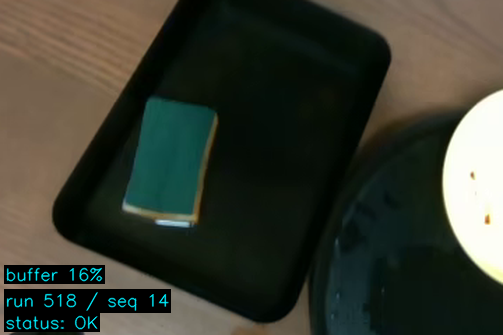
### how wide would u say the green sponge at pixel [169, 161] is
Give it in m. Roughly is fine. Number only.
0.05

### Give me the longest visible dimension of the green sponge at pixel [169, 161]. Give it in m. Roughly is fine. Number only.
0.10

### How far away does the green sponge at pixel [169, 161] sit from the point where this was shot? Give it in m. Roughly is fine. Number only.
0.35

